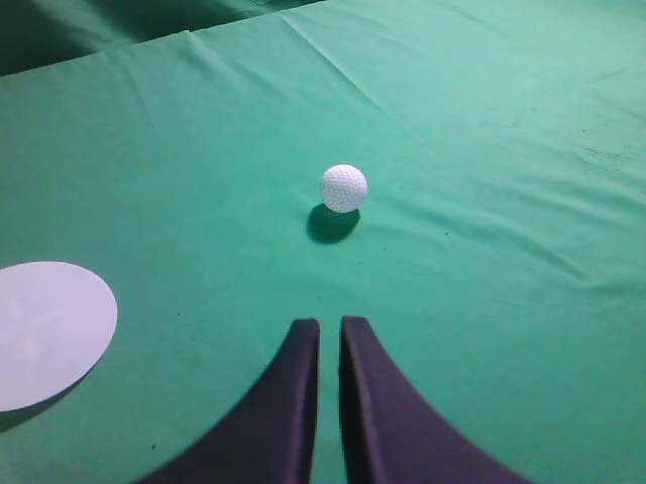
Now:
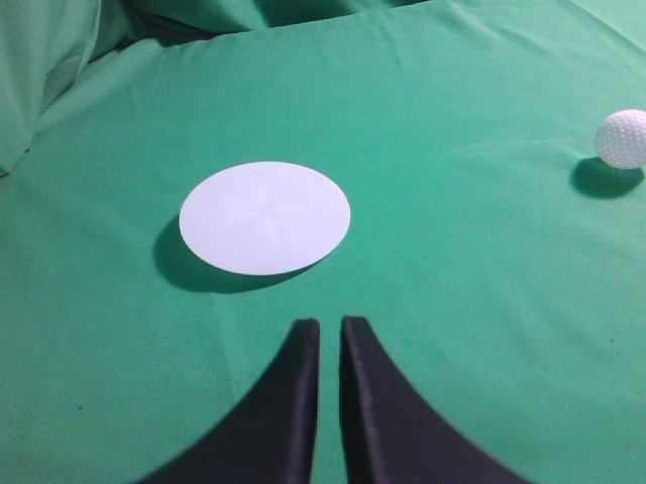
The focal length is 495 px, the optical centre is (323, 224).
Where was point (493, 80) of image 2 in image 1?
[237, 127]
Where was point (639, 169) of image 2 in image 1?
[357, 210]
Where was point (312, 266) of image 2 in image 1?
[83, 376]
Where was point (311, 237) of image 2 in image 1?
[78, 344]
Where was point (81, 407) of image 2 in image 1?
out of view
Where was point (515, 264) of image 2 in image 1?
[269, 325]
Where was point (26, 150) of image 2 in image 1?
out of view
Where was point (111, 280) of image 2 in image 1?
out of view
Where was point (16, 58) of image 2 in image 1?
out of view
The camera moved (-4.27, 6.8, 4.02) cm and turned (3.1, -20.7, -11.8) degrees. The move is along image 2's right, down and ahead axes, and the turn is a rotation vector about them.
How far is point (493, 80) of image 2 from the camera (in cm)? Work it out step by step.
In image 1: (237, 127)
Lens distortion: small
Corrected for the turn = (237, 127) rotated by (-3.1, 20.7, 11.8) degrees = (436, 157)
Parallax in y = 157 - 80 = 77 px
Pixels from centre = 157 - 224 = -67 px
Depth = (focal length * move down - pixels from centre * move ahead) / parallax = (495 * 6.8 - (-67) * 4.02) / 77 = (3366 - (-269.34)) / 77 = 3635.34 / 77 = 47.2 cm
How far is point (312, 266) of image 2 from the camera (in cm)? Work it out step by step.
In image 1: (83, 376)
Lens distortion: small
Corrected for the turn = (83, 376) rotated by (-3.1, 20.7, 11.8) degrees = (250, 357)
Parallax in y = 357 - 266 = 91 px
Pixels from centre = 357 - 224 = 133 px
Depth = (focal length * move down - pixels from centre * move ahead) / parallax = (495 * 6.8 - 133 * 4.02) / 91 = (3366 - 534.66) / 91 = 2831.34 / 91 = 31.1 cm
